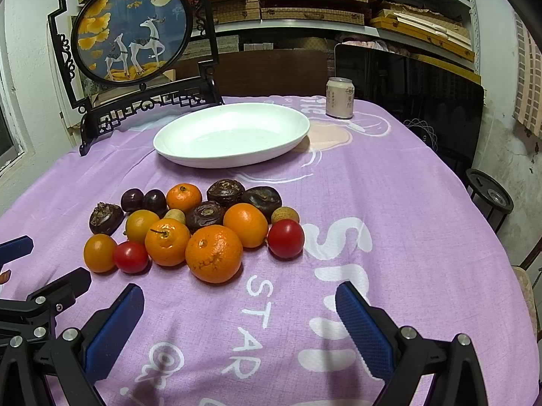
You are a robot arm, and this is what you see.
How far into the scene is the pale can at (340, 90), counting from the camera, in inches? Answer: 15.8 in
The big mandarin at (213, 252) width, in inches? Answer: 1.7 in
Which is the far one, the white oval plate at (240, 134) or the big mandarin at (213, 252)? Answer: the white oval plate
